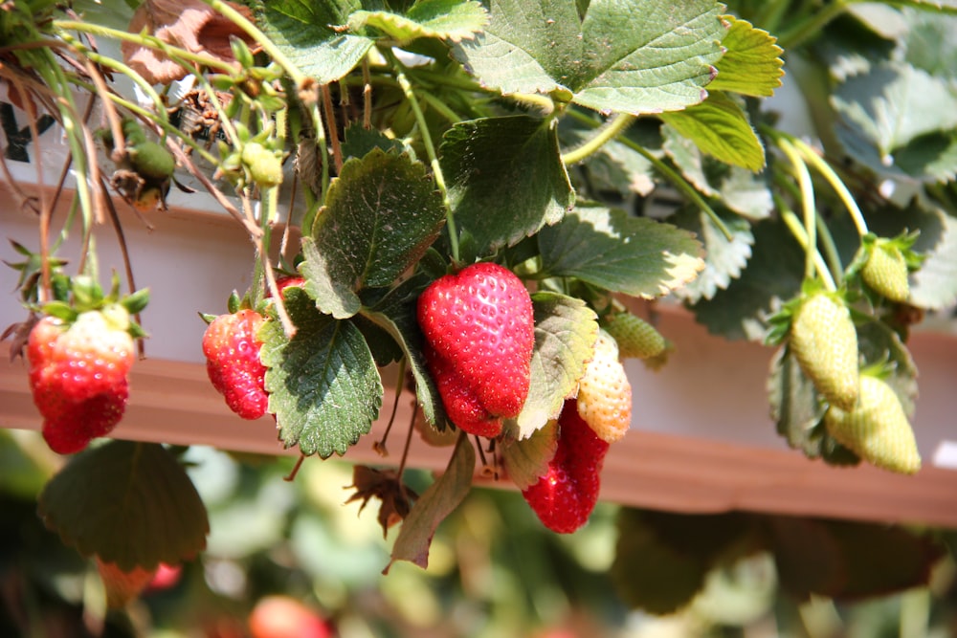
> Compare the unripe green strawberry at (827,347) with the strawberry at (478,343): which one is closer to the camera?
the strawberry
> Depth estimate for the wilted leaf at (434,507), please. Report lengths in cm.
38.9 cm
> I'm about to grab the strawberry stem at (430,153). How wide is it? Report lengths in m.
0.002 m
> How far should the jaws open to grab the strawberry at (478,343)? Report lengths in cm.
2.7 cm
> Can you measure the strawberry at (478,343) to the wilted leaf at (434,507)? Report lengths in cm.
6.2 cm
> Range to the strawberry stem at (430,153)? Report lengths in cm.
37.3 cm
